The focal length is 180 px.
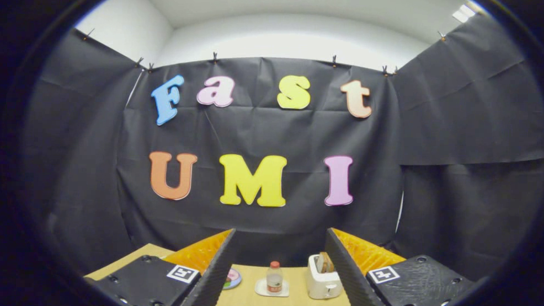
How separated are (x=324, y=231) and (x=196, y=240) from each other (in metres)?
0.734

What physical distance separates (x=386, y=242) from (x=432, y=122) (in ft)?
2.778

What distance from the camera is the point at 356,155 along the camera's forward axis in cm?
91.4

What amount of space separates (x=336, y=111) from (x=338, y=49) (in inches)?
27.00

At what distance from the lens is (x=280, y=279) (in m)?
0.460

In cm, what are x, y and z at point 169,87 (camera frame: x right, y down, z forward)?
(-74.0, -52.8, 103.1)

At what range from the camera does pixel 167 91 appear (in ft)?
3.349

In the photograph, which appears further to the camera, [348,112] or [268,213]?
[348,112]

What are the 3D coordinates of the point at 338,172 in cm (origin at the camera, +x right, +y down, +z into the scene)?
(35.6, 12.3, 90.6)

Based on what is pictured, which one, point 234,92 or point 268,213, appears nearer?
point 268,213

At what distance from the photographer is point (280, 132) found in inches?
37.94

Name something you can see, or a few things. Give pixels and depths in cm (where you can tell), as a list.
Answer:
- counter (297, 305)
- bottle (274, 277): 45.9 cm
- toaster (323, 278): 43.4 cm
- small dish (234, 277): 59.6 cm

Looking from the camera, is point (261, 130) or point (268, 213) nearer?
point (268, 213)

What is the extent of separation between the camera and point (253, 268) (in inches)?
28.37

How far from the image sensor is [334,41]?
1.140 meters

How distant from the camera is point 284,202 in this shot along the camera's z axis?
89.5 centimetres

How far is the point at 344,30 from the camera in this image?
1179 mm

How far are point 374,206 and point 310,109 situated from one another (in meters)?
0.752
